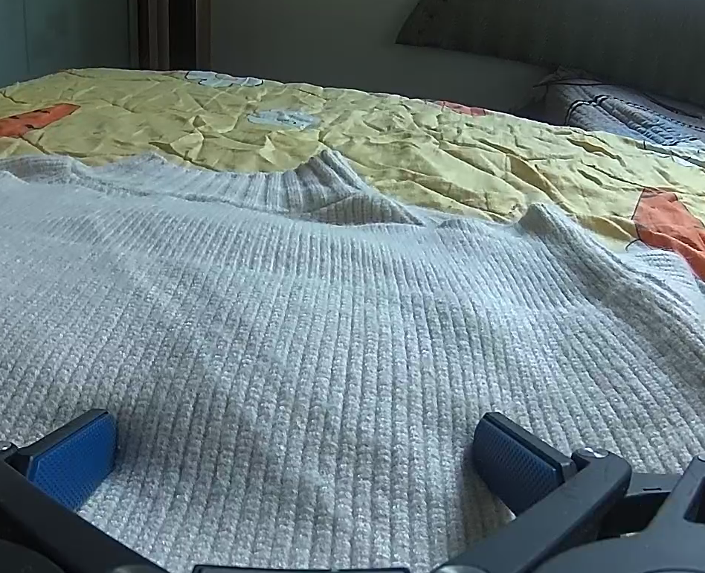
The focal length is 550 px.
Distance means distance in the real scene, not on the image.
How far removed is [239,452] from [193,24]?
4.285 feet

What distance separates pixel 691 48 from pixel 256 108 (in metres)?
1.252

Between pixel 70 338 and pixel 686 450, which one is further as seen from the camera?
pixel 70 338

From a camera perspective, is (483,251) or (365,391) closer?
(365,391)

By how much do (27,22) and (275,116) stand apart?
0.876 meters

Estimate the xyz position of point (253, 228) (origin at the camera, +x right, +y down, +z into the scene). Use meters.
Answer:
(-0.043, -0.025, 0.237)

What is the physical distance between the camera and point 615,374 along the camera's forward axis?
16.5 centimetres

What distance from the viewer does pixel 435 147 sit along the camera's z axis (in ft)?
1.524

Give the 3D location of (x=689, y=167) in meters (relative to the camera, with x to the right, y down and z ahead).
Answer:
(0.399, -0.137, 0.555)

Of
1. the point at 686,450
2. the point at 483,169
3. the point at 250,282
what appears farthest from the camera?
the point at 483,169

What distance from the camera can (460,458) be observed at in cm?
14.0

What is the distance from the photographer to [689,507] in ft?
0.234

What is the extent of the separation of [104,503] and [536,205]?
0.230 metres

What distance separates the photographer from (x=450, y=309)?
19.5cm

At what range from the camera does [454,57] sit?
1318 mm

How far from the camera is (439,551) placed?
0.367 ft

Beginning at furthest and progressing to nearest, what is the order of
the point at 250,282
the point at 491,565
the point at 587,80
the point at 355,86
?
the point at 355,86, the point at 587,80, the point at 250,282, the point at 491,565

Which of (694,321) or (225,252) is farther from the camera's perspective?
(225,252)

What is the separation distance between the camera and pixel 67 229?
0.217m

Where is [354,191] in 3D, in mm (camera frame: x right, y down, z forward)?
(1, -53, 305)

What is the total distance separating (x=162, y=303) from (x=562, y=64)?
1.368 m

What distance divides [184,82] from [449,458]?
0.634 meters

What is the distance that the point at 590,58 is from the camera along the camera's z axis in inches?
48.83
